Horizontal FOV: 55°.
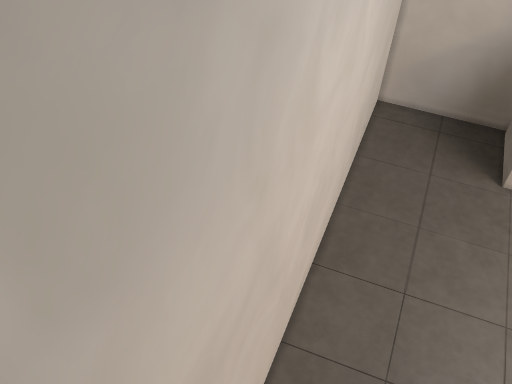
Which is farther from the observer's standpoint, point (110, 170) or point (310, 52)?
point (310, 52)

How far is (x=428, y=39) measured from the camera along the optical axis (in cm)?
302.5

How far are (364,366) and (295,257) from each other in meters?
0.630

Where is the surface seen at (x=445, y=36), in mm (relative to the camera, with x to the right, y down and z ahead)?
(1151, -945, 2975)

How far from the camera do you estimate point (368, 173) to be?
2.870 metres

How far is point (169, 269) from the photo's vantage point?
24.75 inches

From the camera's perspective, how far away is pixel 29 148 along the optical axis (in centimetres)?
32.6

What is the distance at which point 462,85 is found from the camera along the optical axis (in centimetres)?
313.2

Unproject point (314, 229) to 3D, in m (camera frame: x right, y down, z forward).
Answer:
(0.246, 0.158, 2.063)

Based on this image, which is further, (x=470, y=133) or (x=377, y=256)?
(x=470, y=133)

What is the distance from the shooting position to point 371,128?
3.186 m

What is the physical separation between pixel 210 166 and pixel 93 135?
280 mm

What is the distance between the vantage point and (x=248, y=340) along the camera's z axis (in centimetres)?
133.1

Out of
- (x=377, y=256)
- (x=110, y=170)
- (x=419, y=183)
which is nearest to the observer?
(x=110, y=170)

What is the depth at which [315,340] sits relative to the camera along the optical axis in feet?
6.859

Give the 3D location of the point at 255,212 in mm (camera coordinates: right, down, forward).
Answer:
(-1, 41, 981)

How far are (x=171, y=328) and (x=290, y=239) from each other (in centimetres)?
84.7

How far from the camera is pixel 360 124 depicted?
2707 millimetres

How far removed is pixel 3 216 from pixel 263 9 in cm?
48.2

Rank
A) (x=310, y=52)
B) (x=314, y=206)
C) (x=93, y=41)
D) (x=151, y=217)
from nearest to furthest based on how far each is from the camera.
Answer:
(x=93, y=41), (x=151, y=217), (x=310, y=52), (x=314, y=206)

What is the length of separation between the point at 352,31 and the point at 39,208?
1.315m

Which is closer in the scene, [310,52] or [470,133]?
[310,52]

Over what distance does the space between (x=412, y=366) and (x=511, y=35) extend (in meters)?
1.998
